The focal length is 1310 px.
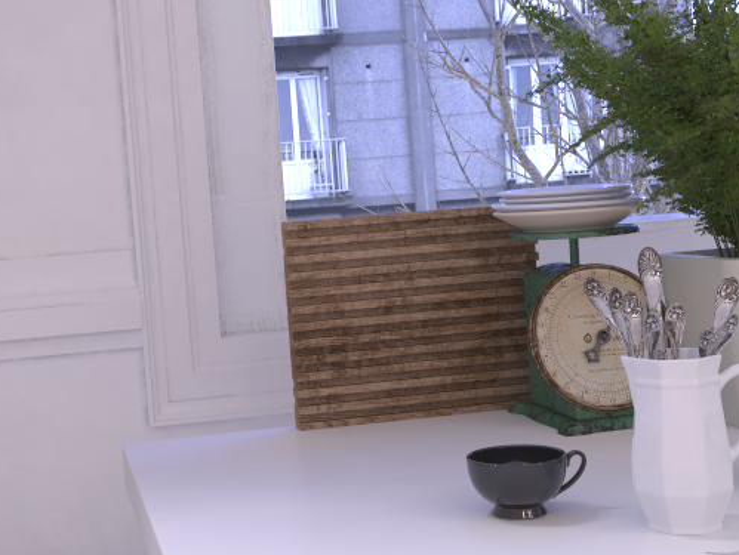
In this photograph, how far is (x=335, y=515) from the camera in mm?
1096

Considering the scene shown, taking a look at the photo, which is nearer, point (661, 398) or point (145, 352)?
point (661, 398)

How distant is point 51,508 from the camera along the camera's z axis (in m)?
1.73

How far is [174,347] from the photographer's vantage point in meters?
1.75

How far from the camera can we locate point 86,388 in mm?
1727

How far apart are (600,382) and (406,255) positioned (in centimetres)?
26

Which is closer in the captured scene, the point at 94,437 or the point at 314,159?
the point at 94,437

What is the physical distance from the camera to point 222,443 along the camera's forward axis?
56.5 inches

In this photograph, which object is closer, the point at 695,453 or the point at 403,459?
the point at 695,453

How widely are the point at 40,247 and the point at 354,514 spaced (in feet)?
2.54

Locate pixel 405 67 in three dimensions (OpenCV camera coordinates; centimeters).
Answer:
(14, -84, 527)

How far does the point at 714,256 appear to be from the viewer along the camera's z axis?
146cm

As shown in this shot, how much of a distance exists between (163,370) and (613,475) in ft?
2.44

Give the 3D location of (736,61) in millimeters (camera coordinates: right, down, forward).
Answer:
(334, -198, 1234)

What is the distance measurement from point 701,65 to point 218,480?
60cm

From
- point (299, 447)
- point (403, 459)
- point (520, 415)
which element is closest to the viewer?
point (403, 459)

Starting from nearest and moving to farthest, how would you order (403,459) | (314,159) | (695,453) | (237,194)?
(695,453)
(403,459)
(237,194)
(314,159)

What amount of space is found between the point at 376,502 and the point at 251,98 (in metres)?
0.82

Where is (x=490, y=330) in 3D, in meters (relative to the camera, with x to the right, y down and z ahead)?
(0.14, 0.06, 1.54)

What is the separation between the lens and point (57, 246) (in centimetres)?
171

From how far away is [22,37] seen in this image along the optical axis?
168cm

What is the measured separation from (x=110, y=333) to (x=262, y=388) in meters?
0.22

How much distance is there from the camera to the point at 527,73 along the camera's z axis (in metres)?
5.40
